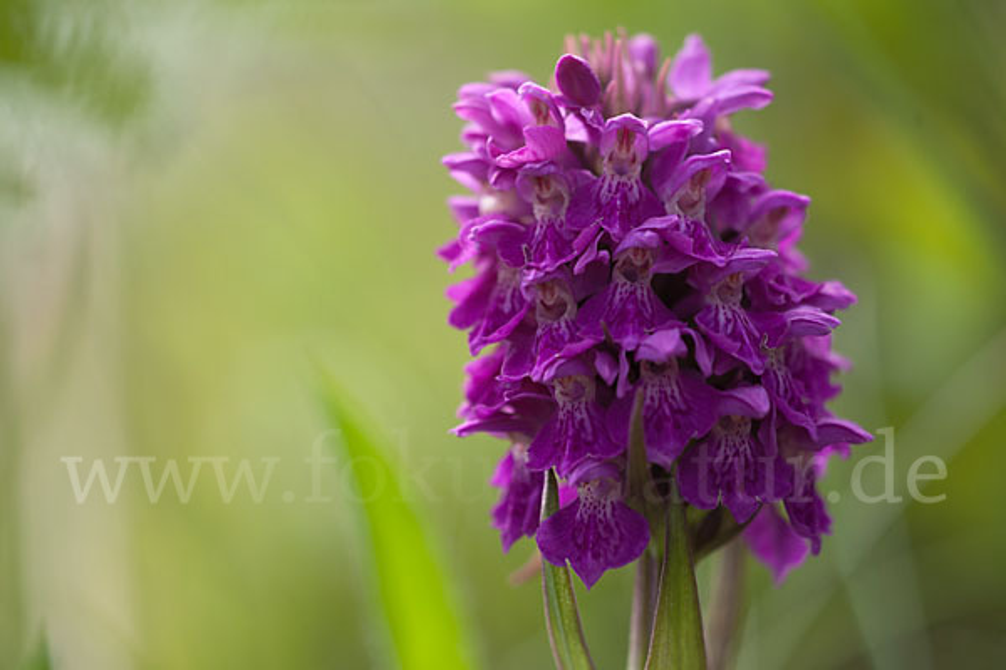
From the lens, the magenta petal at (594, 535) is about 13.8 cm away.
From the lens, point (666, 409) is about 13.6 cm away.
The distance between the camera and point (668, 139) comes out to 14.2 cm.
